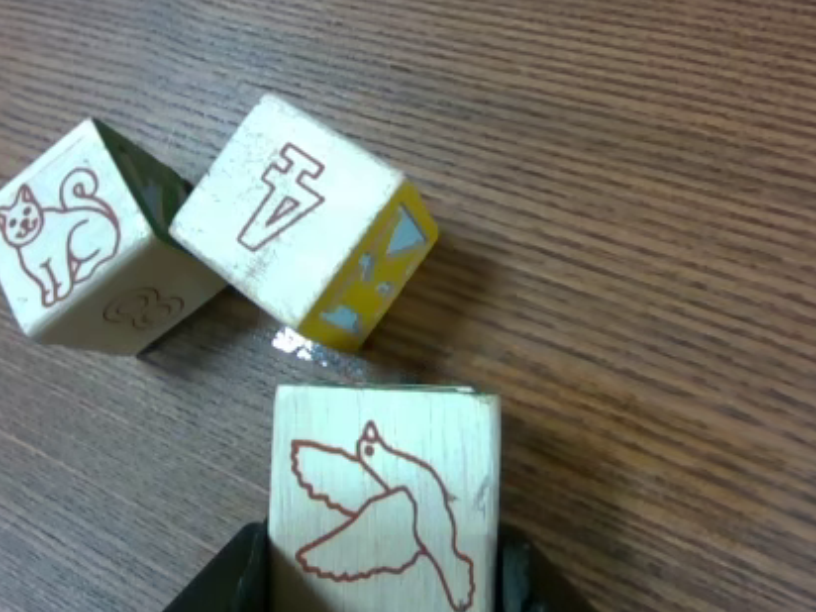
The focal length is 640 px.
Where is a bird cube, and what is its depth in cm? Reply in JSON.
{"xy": [387, 504], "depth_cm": 8.1}
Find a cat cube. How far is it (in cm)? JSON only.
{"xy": [76, 238], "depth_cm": 11.1}
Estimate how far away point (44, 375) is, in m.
0.146
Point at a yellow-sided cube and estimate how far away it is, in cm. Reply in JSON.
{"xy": [315, 226], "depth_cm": 9.9}
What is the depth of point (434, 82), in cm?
13.1
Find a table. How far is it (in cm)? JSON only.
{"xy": [787, 203], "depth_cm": 11.0}
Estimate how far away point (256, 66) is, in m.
0.143
